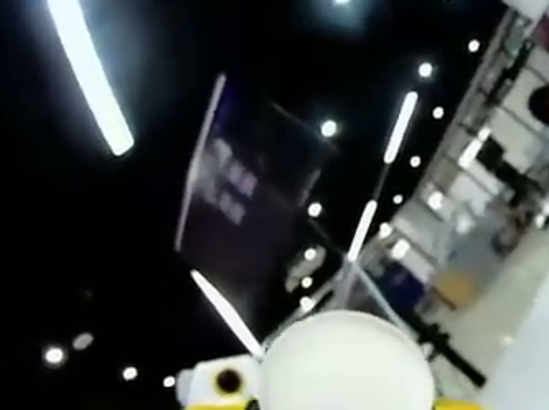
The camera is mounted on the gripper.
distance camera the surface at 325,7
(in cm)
275.8 cm
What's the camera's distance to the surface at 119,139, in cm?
185.8 cm
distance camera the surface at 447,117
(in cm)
541.6 cm
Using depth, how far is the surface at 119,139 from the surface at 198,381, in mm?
1881 mm
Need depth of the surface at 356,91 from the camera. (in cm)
378.9 cm
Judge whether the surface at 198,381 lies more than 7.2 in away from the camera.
Yes
